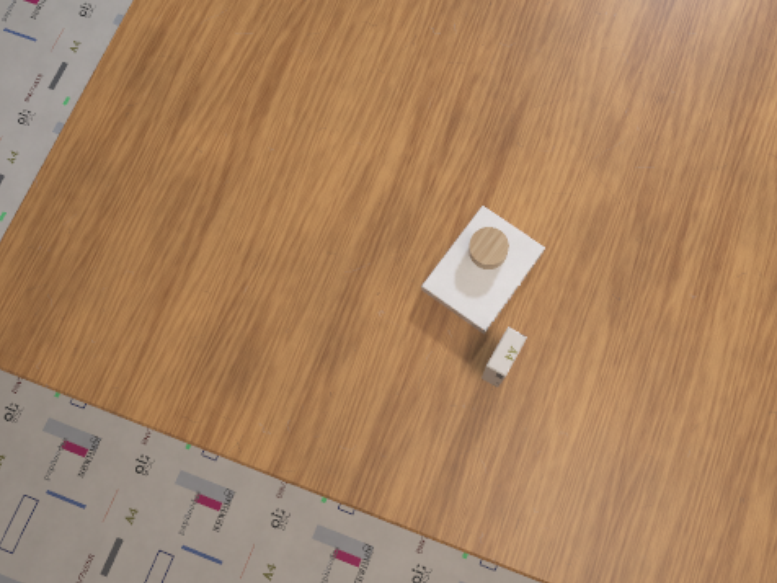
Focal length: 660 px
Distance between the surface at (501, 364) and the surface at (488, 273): 8cm
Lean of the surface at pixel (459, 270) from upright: 90°
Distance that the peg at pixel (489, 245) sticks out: 1cm
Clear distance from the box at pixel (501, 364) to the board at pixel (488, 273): 1cm
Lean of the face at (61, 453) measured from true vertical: 90°
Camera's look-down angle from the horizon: 75°
